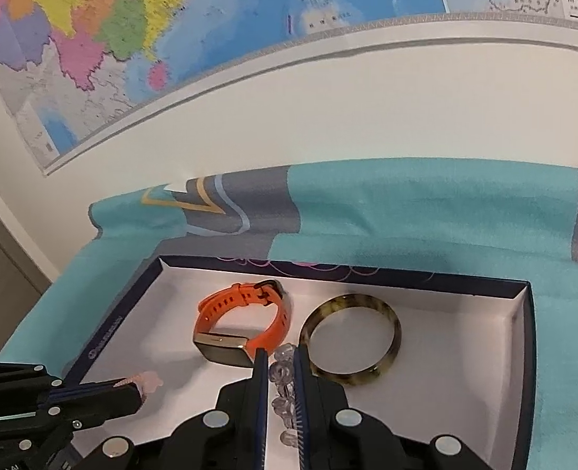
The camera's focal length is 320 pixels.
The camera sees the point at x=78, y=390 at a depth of 13 centimeters.
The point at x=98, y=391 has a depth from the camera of 13 centimeters.
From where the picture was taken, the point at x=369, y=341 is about 18 centimeters away.
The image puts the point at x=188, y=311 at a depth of 26 centimeters.
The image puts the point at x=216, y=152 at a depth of 34 centimeters.
